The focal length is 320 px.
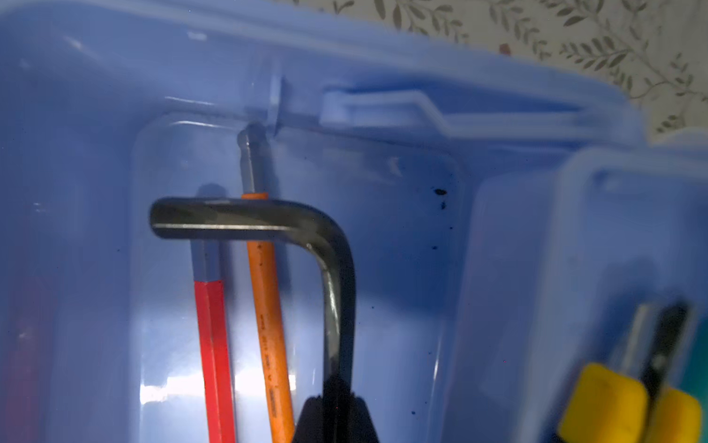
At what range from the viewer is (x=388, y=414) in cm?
15.5

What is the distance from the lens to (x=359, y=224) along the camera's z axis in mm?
140

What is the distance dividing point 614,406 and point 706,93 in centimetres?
20.6

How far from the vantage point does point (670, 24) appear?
17.7cm

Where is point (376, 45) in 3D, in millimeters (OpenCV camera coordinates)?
(4, -32, 64)

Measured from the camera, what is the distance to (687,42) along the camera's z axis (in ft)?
0.59

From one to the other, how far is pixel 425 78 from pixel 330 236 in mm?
37

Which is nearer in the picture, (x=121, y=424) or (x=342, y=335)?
(x=342, y=335)

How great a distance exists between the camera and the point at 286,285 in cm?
13.4

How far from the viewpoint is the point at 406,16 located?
138mm

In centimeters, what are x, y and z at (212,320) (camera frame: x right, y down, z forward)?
(-5.6, 3.6, 11.9)

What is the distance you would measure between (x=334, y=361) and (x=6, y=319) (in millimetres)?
69

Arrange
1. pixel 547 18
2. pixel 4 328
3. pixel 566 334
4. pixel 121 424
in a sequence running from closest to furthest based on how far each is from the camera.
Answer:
pixel 4 328 → pixel 566 334 → pixel 121 424 → pixel 547 18

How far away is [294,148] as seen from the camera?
129mm

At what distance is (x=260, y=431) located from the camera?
138 millimetres

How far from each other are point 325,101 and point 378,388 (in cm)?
13.0

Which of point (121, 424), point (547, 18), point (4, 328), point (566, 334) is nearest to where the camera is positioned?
point (4, 328)

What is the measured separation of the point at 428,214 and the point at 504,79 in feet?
0.27

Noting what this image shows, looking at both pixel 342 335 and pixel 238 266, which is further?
pixel 238 266

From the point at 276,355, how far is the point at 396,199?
0.265 feet

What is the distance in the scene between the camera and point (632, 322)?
81 millimetres

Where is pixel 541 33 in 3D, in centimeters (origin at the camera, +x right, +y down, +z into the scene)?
(8.7, -8.2, 15.7)

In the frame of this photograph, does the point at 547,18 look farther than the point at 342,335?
Yes
